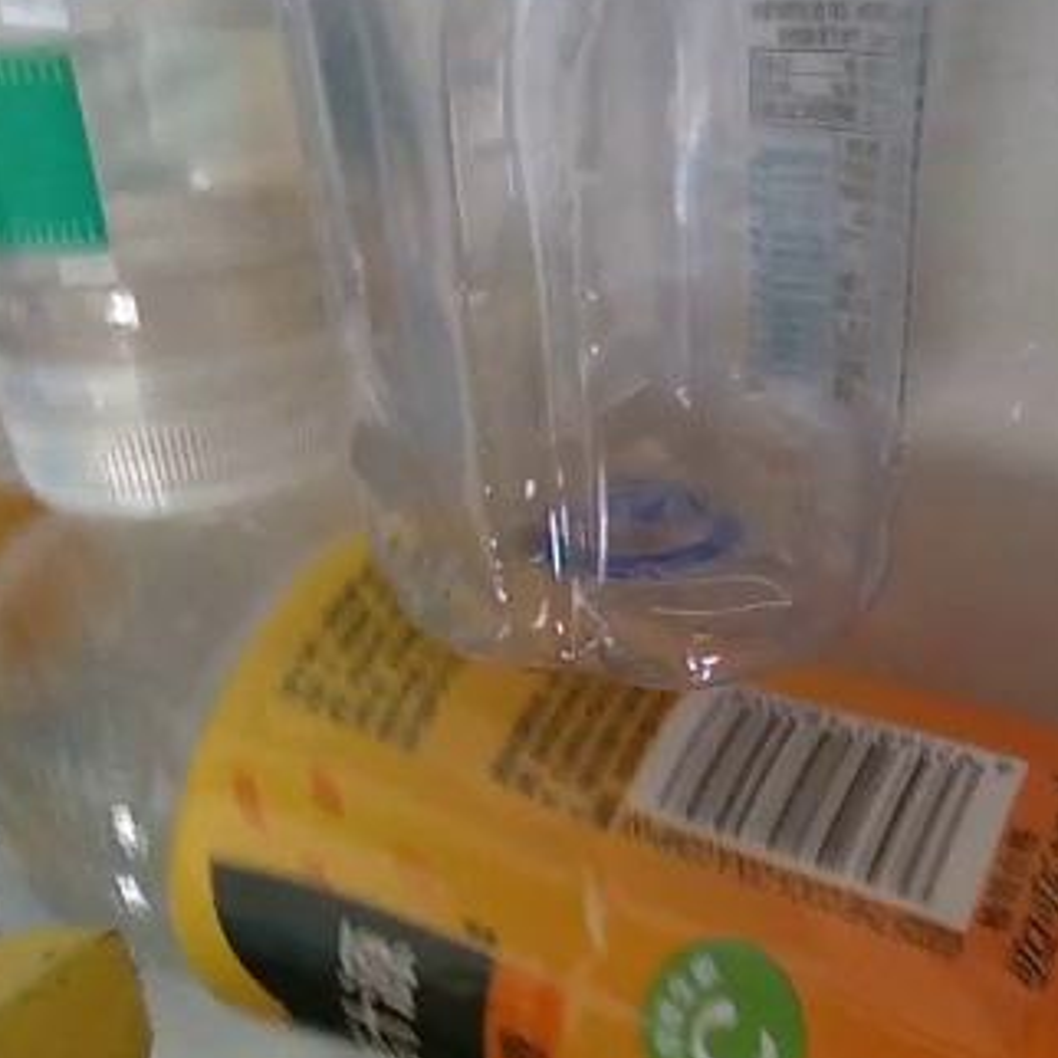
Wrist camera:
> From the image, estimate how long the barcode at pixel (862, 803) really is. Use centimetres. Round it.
Approx. 3 centimetres
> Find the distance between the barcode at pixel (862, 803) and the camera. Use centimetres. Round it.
Approx. 11 centimetres
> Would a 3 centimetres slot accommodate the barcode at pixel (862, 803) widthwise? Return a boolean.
True
